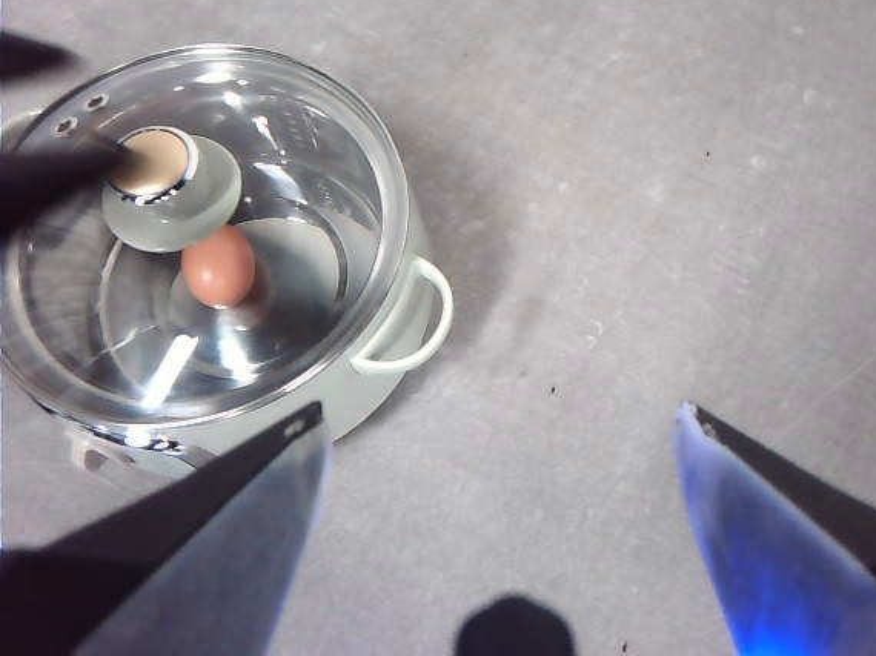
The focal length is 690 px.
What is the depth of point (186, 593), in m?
0.072
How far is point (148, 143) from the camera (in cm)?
34.1
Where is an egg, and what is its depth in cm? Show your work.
Pixel: (220, 265)
Edge pixels: (190, 289), (253, 252)
Size in pixels = √((253 - 190)² + (289 - 252)²) = 73 px
Physical size ≈ 4.3 cm
Distance = focal length × physical size / size in pixels = 690 × 4.3 / 73 = 40.6 cm
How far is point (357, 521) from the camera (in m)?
0.455
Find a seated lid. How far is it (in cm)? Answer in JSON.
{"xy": [308, 226], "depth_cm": 50.9}
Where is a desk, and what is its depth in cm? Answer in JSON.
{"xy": [690, 151], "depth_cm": 56.5}
